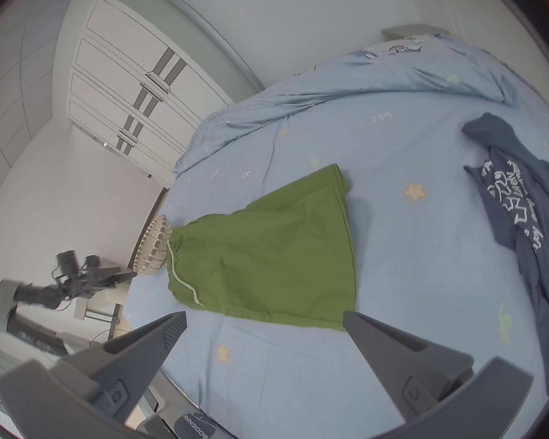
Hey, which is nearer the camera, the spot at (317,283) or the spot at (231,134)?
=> The spot at (317,283).
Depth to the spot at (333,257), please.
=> 9.3 inches.
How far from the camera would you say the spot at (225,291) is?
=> 11.5 inches.
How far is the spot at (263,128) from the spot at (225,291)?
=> 24.3 inches.
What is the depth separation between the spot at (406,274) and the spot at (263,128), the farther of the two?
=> 18.0 inches.
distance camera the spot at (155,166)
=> 66.8 inches.
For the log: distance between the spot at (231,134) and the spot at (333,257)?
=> 29.1 inches.
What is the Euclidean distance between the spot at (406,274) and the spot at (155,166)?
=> 91.3 inches.
